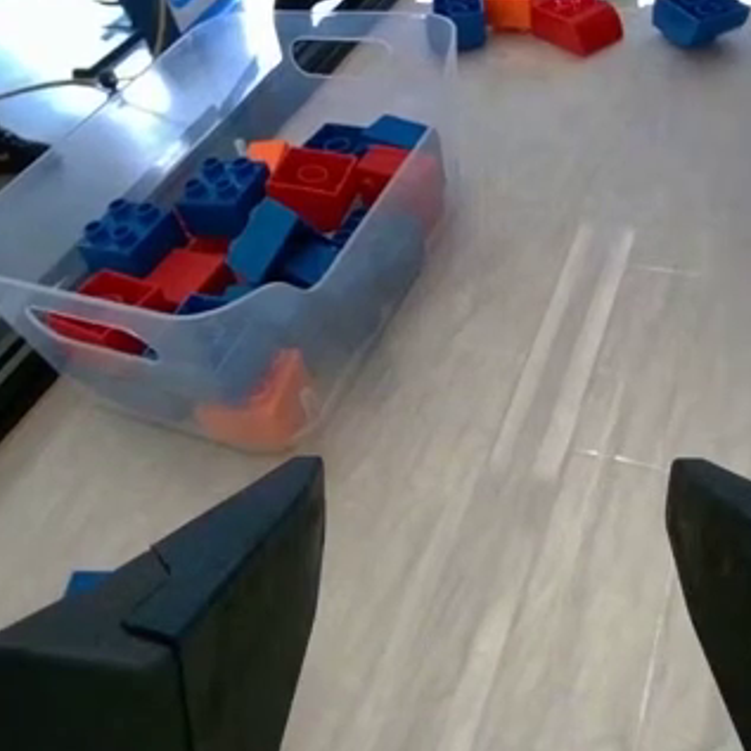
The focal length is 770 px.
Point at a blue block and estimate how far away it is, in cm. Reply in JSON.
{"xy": [695, 13], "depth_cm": 42.2}
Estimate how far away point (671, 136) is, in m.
0.383
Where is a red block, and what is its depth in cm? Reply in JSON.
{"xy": [574, 17], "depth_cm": 44.8}
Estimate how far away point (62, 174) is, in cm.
32.4
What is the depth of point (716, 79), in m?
0.410
